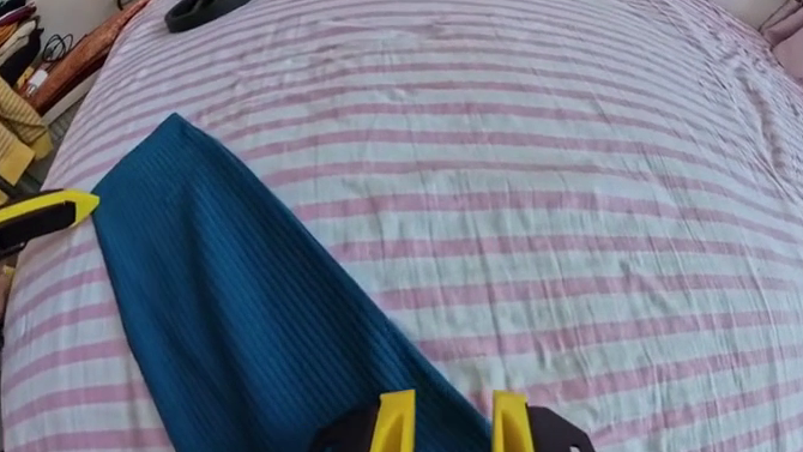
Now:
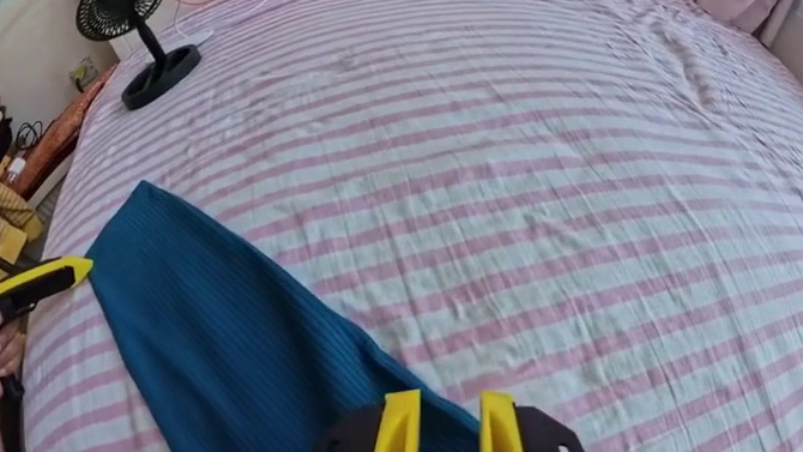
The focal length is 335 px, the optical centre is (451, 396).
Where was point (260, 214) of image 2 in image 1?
[324, 186]
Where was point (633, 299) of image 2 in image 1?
[703, 373]
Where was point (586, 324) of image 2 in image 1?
[661, 394]
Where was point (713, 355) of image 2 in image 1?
[755, 438]
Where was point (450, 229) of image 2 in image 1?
[547, 260]
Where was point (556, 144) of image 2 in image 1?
[656, 186]
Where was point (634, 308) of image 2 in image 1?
[703, 384]
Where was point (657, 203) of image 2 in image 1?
[737, 274]
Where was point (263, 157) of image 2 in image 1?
[331, 116]
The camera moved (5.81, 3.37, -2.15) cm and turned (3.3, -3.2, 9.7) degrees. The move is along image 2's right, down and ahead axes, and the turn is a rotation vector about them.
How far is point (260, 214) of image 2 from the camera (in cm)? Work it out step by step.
Match in image 1: (324, 186)
Lens distortion: too large to triangulate
Depth ≈ 21.5 cm
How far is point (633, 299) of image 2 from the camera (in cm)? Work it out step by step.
Match in image 1: (703, 373)
Lens distortion: too large to triangulate
Depth ≈ 21.4 cm
